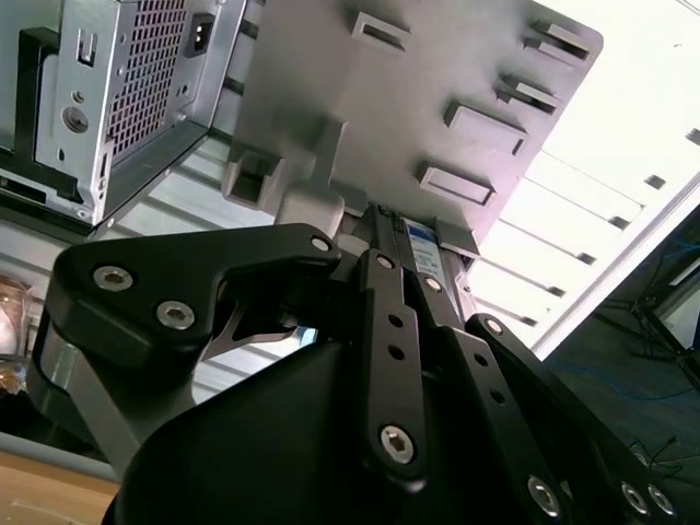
How far back from the lens is the spot at (366,363) in centimeters? Reply in plain English.
=> About 7.8 centimetres.
Camera distance of the spot at (649,53) in centimeters? Reply in plain English.
=> It's 28.7 centimetres away.
Tell me how far it is between the spot at (521,58) and the spot at (148,56). (Unit: centimeters) Reply in plain English.
=> Estimated: 22.9 centimetres.
Is it the case that the spot at (51,508) is closer to the camera than the spot at (148,56)? True or false?
=> false
the spot at (116,191) or the spot at (521,58) nearer to camera
Reply in plain English.
=> The spot at (116,191) sits closer.
Find the distance between the spot at (266,191) and the camera. (Unit: centimeters) Reply in plain English.
=> Close to 30.7 centimetres.
Compute the norm of the vector from the spot at (266,191) to the spot at (649,53). (Unit: centimeters) Reply in plain English.
=> It's about 27.6 centimetres.
